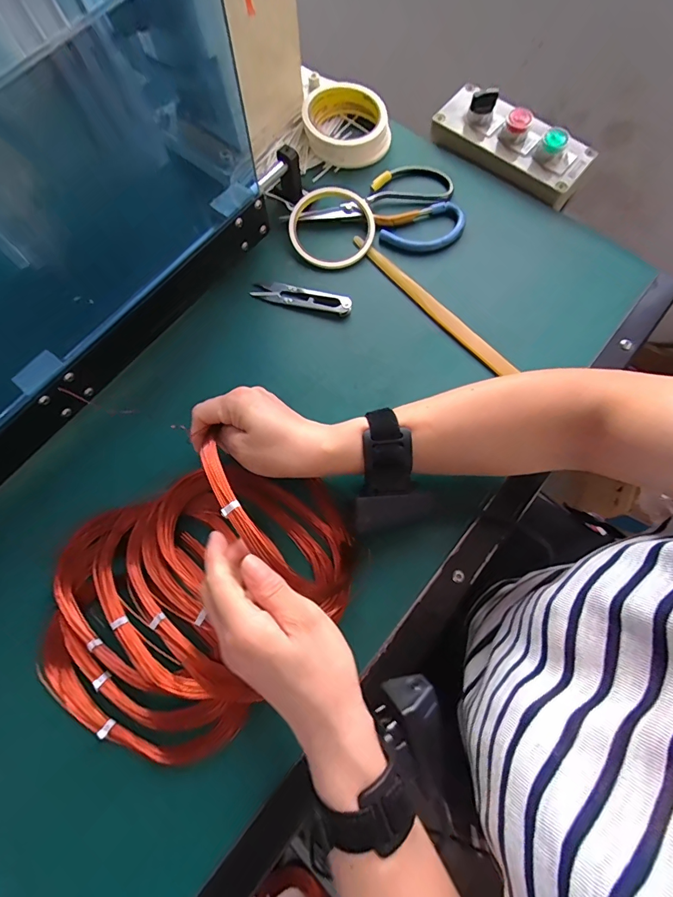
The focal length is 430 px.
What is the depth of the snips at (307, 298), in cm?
43.0
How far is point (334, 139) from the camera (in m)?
0.468
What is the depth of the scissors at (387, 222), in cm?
46.3
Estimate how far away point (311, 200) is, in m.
0.435
